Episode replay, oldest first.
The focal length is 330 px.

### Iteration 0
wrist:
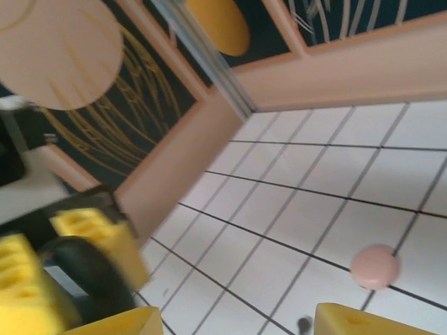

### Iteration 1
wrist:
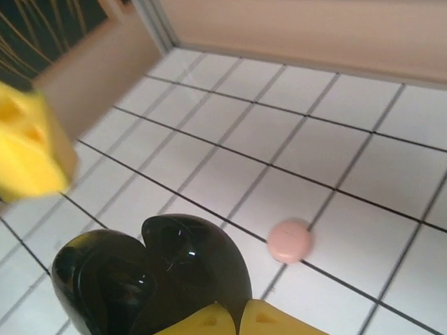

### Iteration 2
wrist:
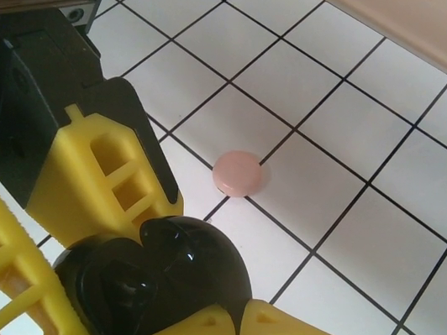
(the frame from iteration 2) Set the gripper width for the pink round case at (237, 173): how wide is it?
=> Looks like 4.9 centimeters.
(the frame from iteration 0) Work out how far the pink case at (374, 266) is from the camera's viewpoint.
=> Approximately 36.2 centimeters.
